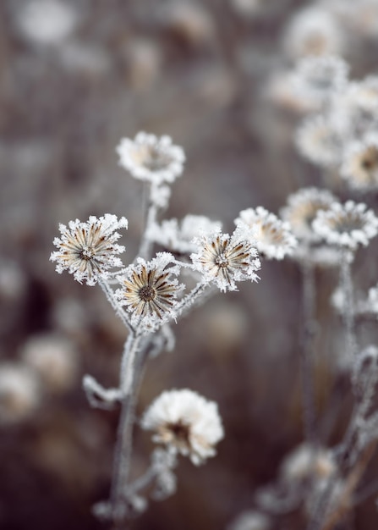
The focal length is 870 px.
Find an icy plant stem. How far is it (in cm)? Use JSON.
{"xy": [124, 425], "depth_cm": 18.6}
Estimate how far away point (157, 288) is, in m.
0.158
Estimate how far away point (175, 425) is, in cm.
19.0
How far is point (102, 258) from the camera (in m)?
0.156
